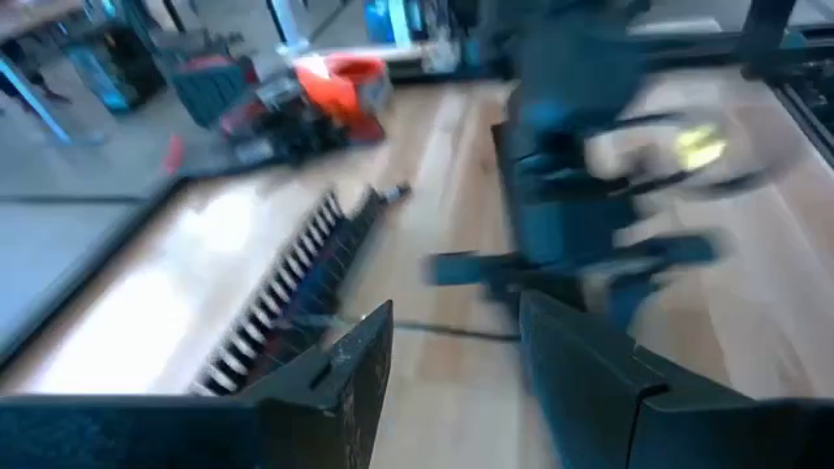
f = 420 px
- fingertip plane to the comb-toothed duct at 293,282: 23.5 centimetres
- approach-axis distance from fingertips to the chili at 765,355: chili not found
